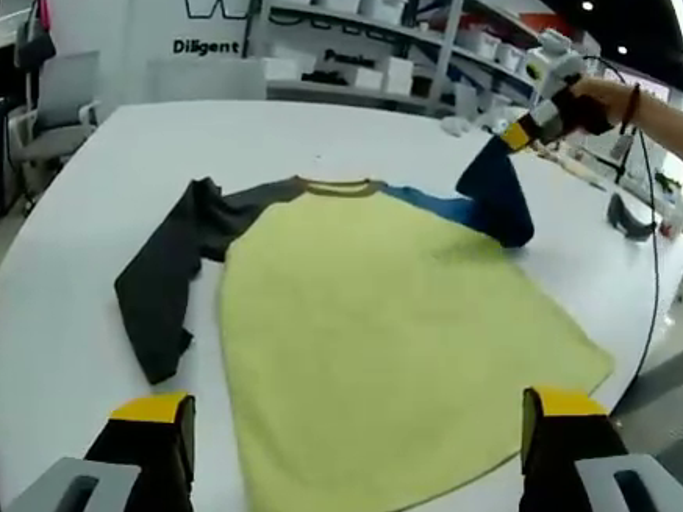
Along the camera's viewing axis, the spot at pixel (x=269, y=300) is 27.6 cm out.
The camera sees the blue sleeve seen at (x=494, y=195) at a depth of 39.9 cm.
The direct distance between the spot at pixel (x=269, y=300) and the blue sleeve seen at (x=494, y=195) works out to 31.2 cm.
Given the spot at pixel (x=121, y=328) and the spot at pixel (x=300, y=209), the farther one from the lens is the spot at pixel (x=300, y=209).
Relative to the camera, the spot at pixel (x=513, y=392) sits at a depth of 23.0 cm.
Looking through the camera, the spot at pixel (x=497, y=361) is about 25.8 cm away.
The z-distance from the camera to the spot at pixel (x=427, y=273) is 34.9 cm.
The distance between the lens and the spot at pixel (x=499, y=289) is 34.8 cm.
